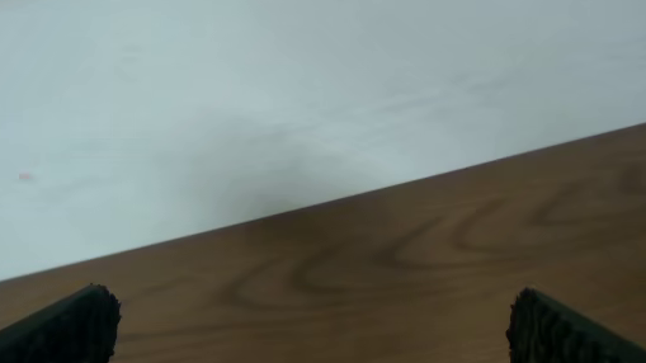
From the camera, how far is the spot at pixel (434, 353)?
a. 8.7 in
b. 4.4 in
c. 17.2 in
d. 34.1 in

c.

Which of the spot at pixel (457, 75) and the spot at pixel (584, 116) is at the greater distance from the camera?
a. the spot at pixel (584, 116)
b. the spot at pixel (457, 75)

a.

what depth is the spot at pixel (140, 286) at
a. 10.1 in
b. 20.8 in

b.

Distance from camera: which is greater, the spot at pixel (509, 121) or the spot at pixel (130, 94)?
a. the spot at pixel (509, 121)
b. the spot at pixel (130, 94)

a.

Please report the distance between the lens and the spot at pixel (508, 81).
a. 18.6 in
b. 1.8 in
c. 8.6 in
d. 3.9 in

a.

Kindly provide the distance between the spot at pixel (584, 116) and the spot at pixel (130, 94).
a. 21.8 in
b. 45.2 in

a.

